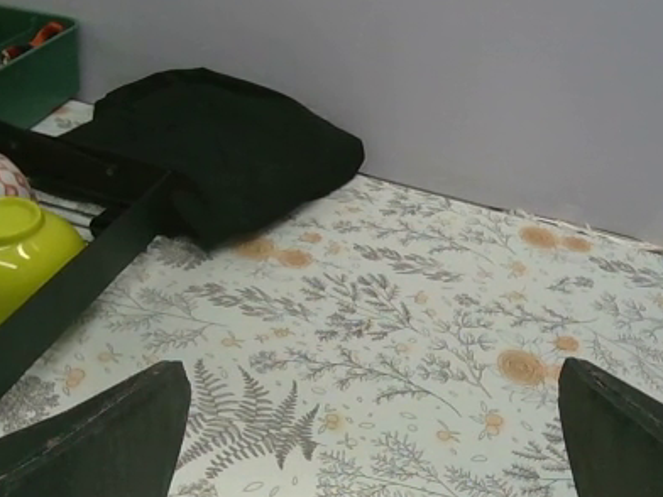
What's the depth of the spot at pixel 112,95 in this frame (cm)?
80.2 centimetres

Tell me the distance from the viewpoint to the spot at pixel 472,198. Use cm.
75.6 centimetres

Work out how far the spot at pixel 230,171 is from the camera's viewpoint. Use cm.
64.0 centimetres

